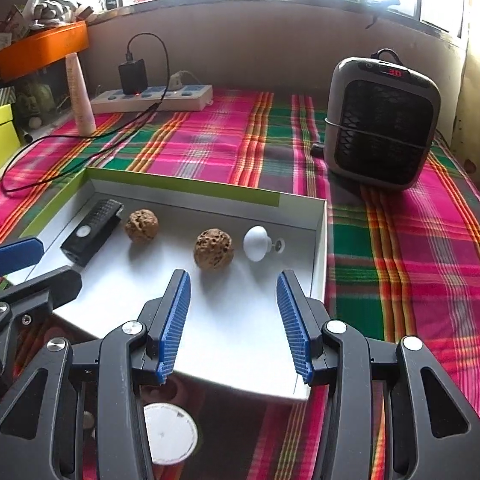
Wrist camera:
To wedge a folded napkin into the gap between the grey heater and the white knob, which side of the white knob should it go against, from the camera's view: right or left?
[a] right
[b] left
a
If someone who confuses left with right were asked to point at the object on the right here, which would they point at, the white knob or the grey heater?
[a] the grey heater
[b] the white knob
b
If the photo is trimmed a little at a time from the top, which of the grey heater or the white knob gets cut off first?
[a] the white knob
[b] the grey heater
b
